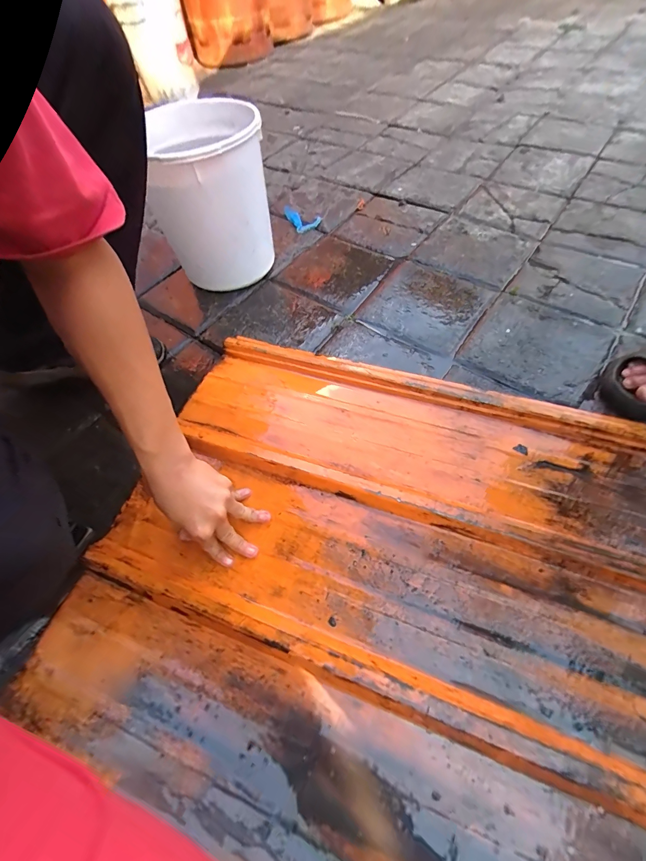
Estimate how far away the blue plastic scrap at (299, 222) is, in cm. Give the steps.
Edge pixels: (283, 209), (321, 222)
Real size ≈ 9.9 cm
Size in pixels = √((321 − 283)² + (222 − 209)²) = 40 px
Focal length ≈ 340 px
Distance = focal length × real size / size in pixels = 340 × 9.9 / 40 = 84.2 cm
